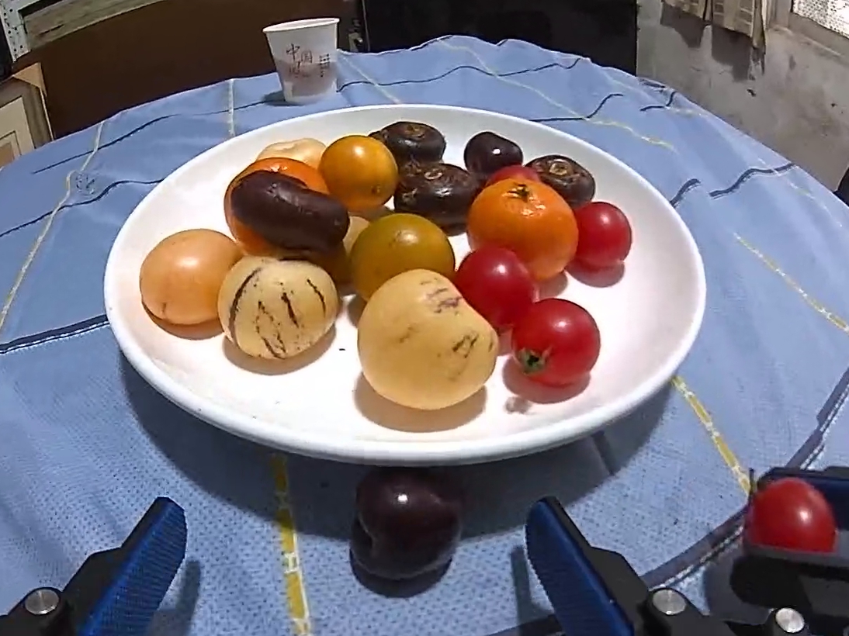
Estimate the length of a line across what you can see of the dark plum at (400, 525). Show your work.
True size ≈ 2.6 cm
Endpoints: (353, 521), (461, 531)
Size in pixels = √((461 - 353)² + (531 - 521)²) = 108 px
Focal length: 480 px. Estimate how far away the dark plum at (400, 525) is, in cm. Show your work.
Distance = focal length × true size / size in pixels = 480 × 2.6 / 108 = 11.6 cm
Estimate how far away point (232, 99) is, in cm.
44.6
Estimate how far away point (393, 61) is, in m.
0.508
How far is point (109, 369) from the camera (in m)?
0.187
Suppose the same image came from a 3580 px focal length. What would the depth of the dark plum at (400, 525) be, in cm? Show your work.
Distance = focal length × true size / size in pixels = 3580 × 2.6 / 108 = 86.2 cm
